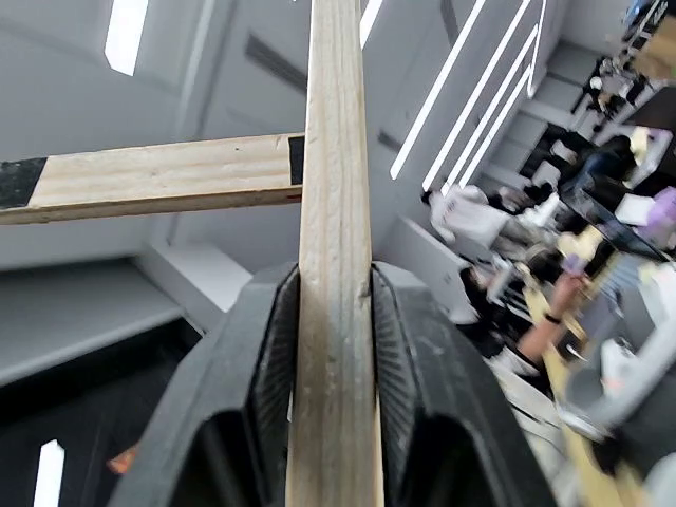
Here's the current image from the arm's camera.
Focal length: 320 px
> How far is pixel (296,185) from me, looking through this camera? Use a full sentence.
From the viewpoint of this photo, pixel (296,185) is 0.123 m away.
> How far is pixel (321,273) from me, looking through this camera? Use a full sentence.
From the viewpoint of this photo, pixel (321,273) is 0.092 m away.
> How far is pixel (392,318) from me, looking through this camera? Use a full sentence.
From the viewpoint of this photo, pixel (392,318) is 0.069 m away.
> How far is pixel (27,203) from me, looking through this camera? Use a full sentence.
From the viewpoint of this photo, pixel (27,203) is 0.131 m away.
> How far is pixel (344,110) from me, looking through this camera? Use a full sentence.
From the viewpoint of this photo, pixel (344,110) is 0.116 m away.
